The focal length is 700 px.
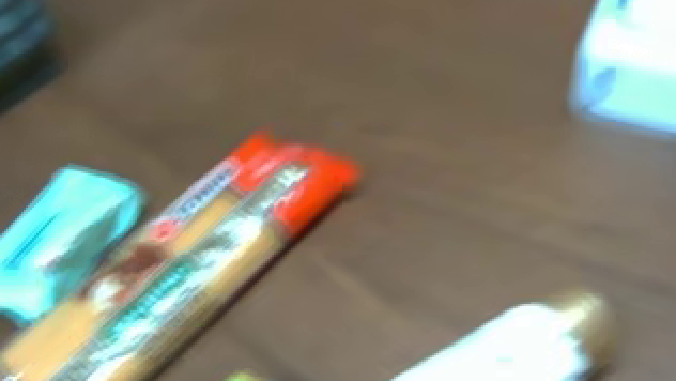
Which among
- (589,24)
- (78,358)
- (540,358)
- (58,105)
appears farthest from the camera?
(58,105)

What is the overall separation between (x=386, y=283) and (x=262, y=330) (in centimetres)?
8.3

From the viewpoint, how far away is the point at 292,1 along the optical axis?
69.0 cm

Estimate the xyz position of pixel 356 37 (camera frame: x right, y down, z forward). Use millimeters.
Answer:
(16, -135, 627)

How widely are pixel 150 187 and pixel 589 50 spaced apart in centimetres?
33.4

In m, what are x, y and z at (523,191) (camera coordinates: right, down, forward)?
(0.124, 0.001, 0.468)

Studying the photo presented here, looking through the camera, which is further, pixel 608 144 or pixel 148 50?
pixel 148 50

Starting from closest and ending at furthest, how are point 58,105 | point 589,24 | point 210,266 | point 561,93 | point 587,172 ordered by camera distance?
point 210,266
point 587,172
point 561,93
point 589,24
point 58,105

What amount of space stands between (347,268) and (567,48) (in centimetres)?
27.1

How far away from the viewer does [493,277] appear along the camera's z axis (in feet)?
1.392

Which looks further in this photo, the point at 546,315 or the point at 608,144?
the point at 608,144

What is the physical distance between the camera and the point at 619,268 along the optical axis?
41.3cm

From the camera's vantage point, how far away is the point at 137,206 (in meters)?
0.506

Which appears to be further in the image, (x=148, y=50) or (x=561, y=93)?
(x=148, y=50)

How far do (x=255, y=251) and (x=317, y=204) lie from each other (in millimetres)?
54

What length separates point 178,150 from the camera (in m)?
0.559

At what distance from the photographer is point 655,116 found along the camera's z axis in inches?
18.79

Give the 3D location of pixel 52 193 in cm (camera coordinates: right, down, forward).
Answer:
(-20.6, 0.3, 49.9)

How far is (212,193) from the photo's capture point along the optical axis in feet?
1.510

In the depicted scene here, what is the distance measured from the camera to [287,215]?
1.479 ft

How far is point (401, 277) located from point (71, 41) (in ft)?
1.513

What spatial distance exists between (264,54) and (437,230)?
0.867ft

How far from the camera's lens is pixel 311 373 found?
39.9cm
